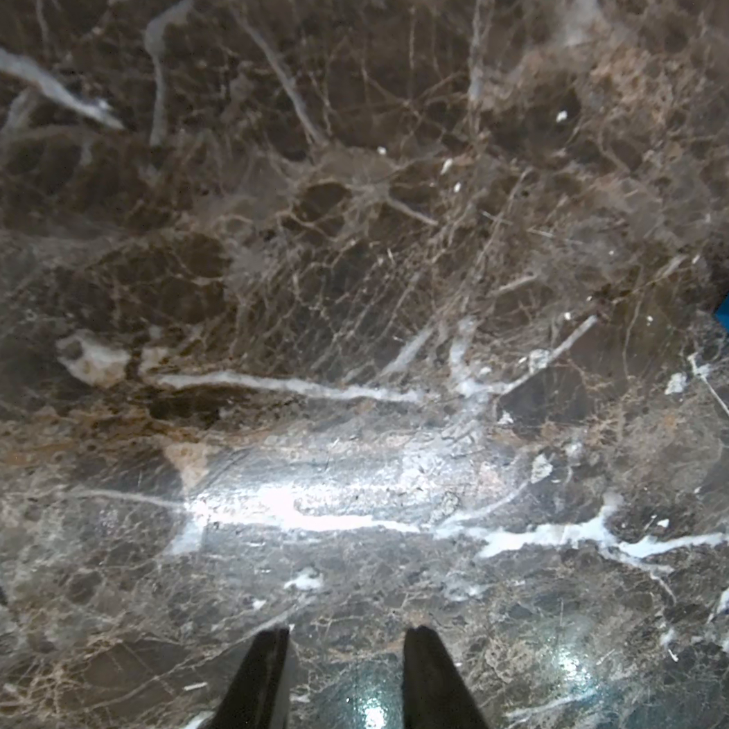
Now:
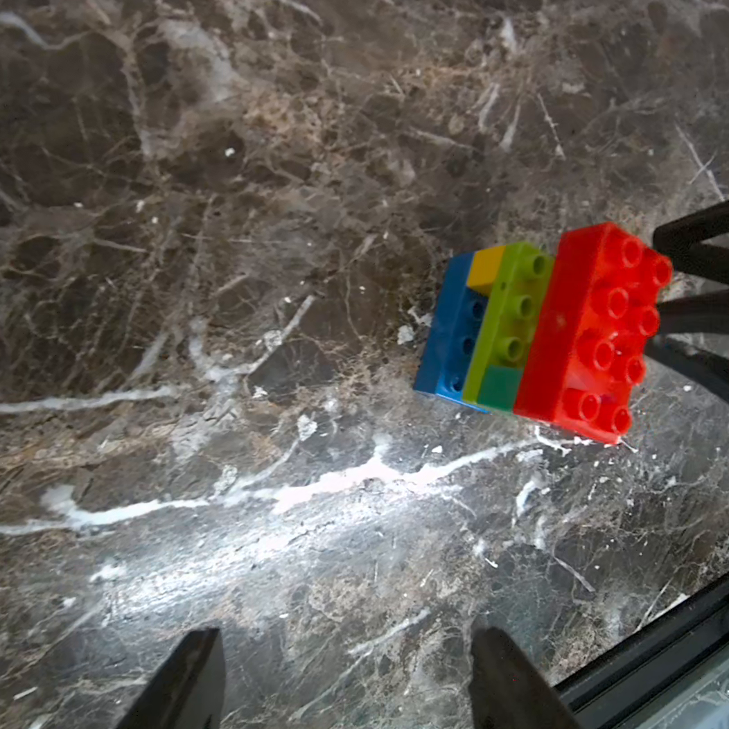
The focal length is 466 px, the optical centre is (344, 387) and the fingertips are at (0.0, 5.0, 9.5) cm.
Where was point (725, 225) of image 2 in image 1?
out of view
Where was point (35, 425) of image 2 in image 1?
[273, 407]
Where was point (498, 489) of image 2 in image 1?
[708, 579]
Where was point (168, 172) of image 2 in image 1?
[489, 128]
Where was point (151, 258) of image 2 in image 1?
[440, 234]
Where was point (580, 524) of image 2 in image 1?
out of view
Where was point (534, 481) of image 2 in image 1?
out of view
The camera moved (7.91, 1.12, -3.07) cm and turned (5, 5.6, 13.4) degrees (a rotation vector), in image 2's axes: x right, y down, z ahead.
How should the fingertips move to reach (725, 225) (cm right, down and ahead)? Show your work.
Match in image 1: out of view, so can't triangulate
Depth ≈ 19.4 cm
Right of the camera ≈ 16.0 cm
Down from the camera ≈ -6.4 cm
From the fingertips = (right, down, depth) − fingertips = (16.0, -6.4, 19.4) − (0.0, 5.0, 9.5) = (16.0, -11.4, 9.9) cm
Would the fingertips close on that exact spot? no
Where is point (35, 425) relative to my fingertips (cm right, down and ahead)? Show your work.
Match in image 1: (273, 407)
Lens distortion: small
With the camera's turn undone = (273, 407) rotated by (-5, -5.6, -13.4) degrees = (237, 470)
Disparity in x = 237 − 35 = 202 px
Pixels from centre = 237 − 344 = -107 px
Depth = (focal length × move right − pixels from centre × move ahead) ÷ disparity = (466 × 7.91 − (-107) × (-3.07)) ÷ 202 = (3686.06 − 328.49) ÷ 202 = 3357.57 ÷ 202 = 16.6 cm
Right of the camera = (x − centre x) × depth ÷ focal length = (35 − 344) × 16.6 ÷ 466 = -11.0 cm
Down from the camera = (y − centre y) × depth ÷ focal length = (425 − 387) × 16.6 ÷ 466 = 1.4 cm
From the fingertips = (right, down, depth) − fingertips = (-11.0, 1.4, 16.6) − (0.0, 5.0, 9.5) = (-11.0, -3.6, 7.1) cm
Would the fingertips close on that exact spot? no
